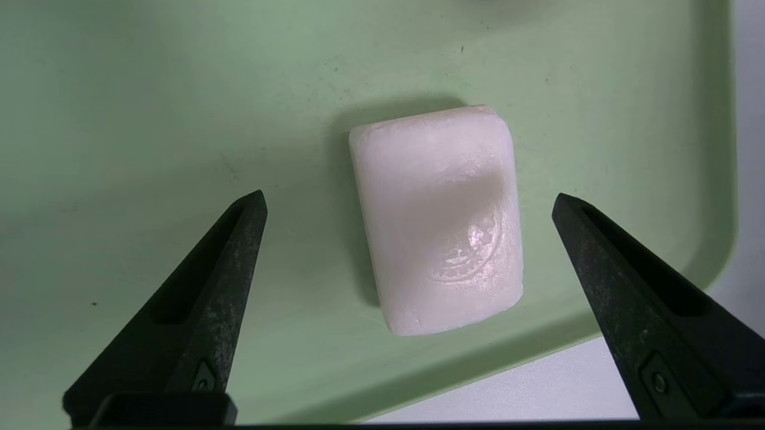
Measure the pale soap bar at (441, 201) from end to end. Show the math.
Actual size ≈ 8.5 cm
Opposite edges: (425, 114), (464, 325)
Size in pixels = sqrt((464 - 425)^2 + (325 - 114)^2) = 215 px
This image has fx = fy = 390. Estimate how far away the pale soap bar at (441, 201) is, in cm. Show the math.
Distance = focal length * actual size / size in pixels = 390 * 8.5 / 215 = 15.4 cm
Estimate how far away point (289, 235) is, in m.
0.164
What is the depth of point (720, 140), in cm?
18.7
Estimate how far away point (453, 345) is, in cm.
18.9
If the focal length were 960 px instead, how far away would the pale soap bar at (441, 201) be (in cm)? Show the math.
Distance = focal length * actual size / size in pixels = 960 * 8.5 / 215 = 38.0 cm
